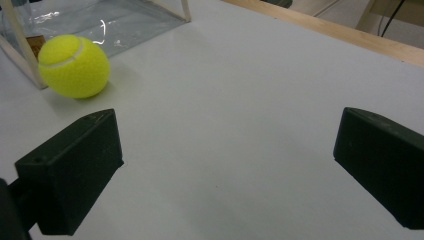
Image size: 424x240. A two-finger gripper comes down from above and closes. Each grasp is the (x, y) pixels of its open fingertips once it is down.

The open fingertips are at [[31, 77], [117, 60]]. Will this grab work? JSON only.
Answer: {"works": true}

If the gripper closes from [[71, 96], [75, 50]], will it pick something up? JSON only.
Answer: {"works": true}

